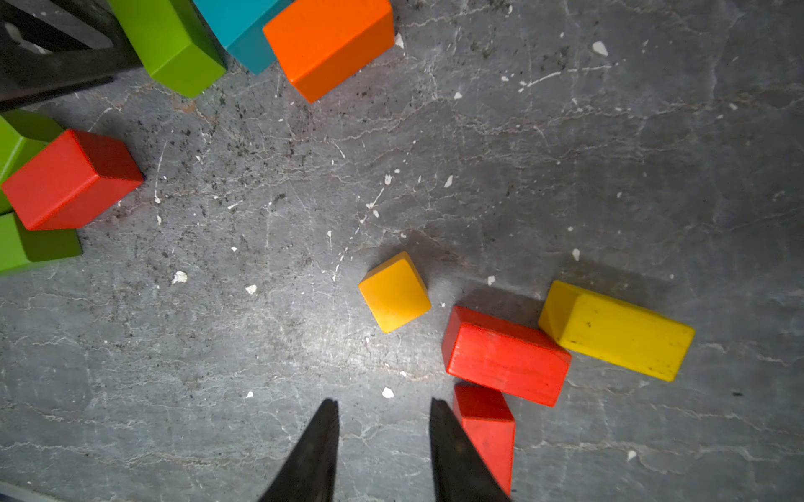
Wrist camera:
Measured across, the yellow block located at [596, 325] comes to 3.0cm.
